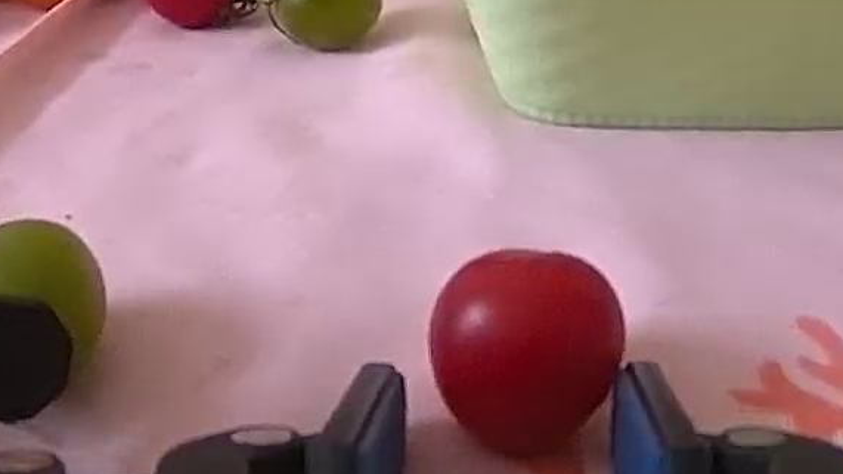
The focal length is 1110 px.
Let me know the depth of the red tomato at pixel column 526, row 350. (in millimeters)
It's about 143 millimeters away.
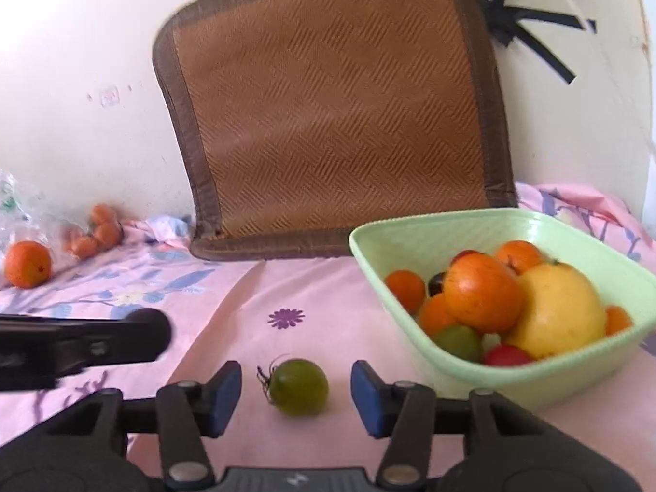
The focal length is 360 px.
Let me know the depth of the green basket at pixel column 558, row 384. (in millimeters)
It's about 110 millimeters away.
